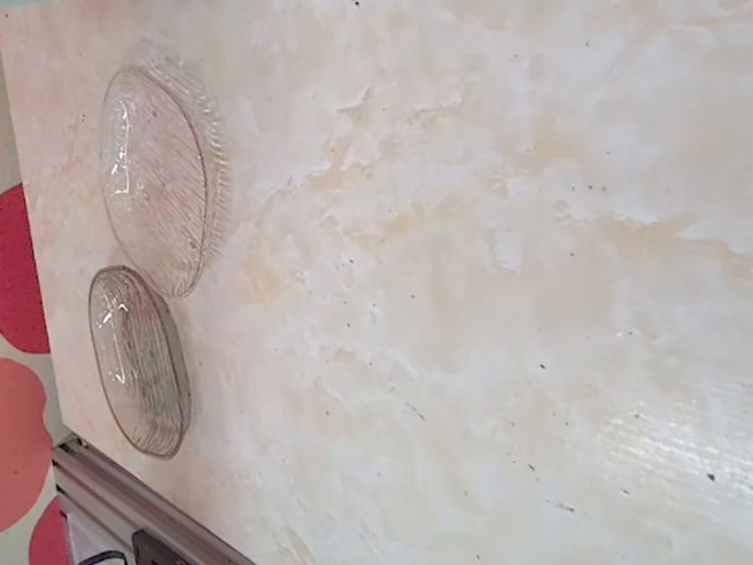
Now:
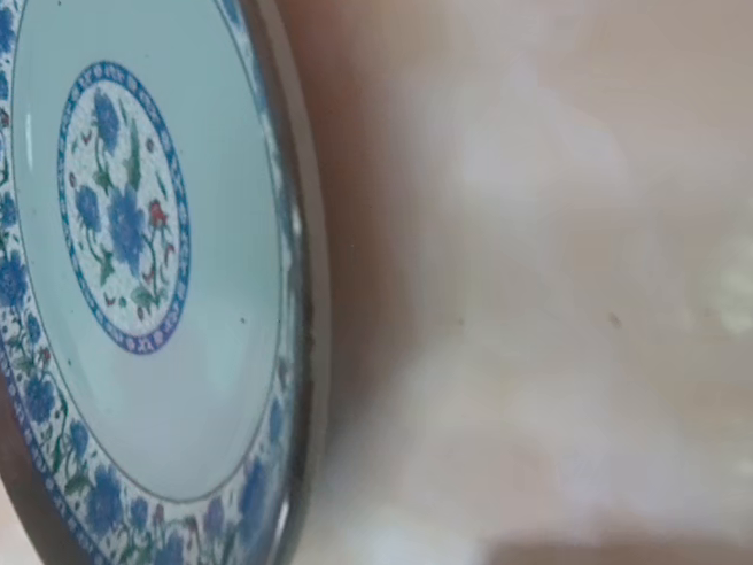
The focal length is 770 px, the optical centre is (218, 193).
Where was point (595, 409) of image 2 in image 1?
out of view
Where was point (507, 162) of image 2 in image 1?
out of view
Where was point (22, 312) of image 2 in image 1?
out of view
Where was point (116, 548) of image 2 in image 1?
out of view
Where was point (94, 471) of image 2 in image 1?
out of view
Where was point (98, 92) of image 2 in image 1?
out of view
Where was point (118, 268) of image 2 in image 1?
out of view
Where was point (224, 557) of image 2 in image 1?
out of view
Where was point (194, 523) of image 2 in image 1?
out of view
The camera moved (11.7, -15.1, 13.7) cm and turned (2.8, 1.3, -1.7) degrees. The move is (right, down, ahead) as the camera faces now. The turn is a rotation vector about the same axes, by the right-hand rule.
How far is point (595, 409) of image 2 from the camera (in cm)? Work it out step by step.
Match in image 1: out of view, so can't triangulate
Estimated depth ≈ 8.0 cm
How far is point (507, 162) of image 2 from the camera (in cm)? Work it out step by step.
Match in image 1: out of view, so can't triangulate
Estimated depth ≈ 8.4 cm
